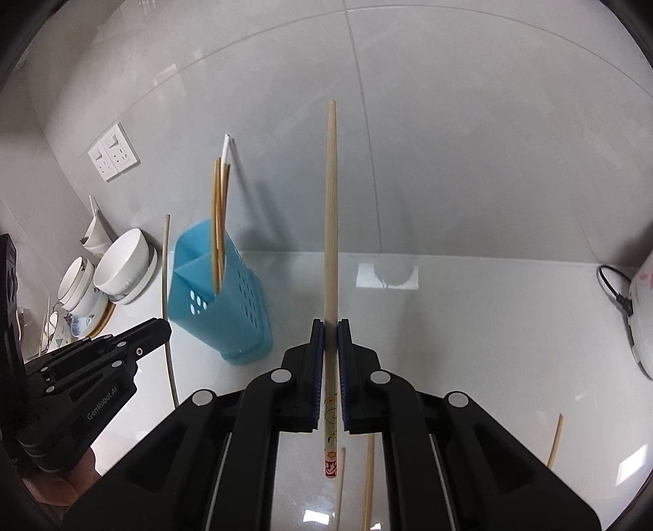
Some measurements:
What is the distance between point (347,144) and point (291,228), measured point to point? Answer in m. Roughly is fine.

0.17

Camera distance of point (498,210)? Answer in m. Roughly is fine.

0.28

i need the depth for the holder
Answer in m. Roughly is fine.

0.23

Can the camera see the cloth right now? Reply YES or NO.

NO

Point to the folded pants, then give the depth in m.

folded pants not visible

